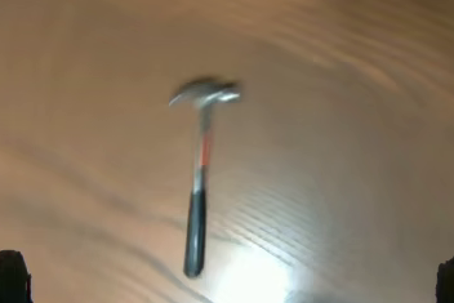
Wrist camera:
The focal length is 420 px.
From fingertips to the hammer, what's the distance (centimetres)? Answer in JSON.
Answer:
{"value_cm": 31.7}
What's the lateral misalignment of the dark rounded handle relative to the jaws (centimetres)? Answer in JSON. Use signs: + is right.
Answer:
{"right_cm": -3.7}
